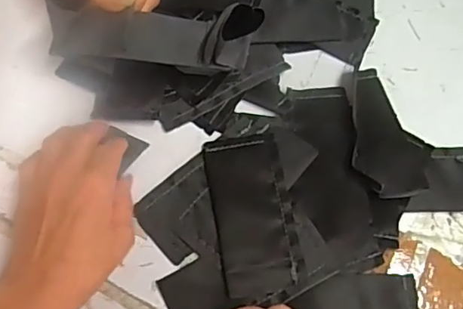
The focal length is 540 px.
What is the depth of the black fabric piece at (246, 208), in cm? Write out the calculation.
Endpoints: (239, 137), (269, 304)
Physical size ≈ 12.3 cm
Size in pixels = sqrt((269 - 239)^2 + (304 - 137)^2) = 170 px
Depth = focal length * physical size / size in pixels = 540 * 12.3 / 170 = 39.1 cm
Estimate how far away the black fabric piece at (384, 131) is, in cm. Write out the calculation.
Endpoints: (354, 84), (428, 186)
Physical size ≈ 9.9 cm
Size in pixels = sqrt((428 - 354)^2 + (186 - 84)^2) = 126 px
Depth = focal length * physical size / size in pixels = 540 * 9.9 / 126 = 42.4 cm
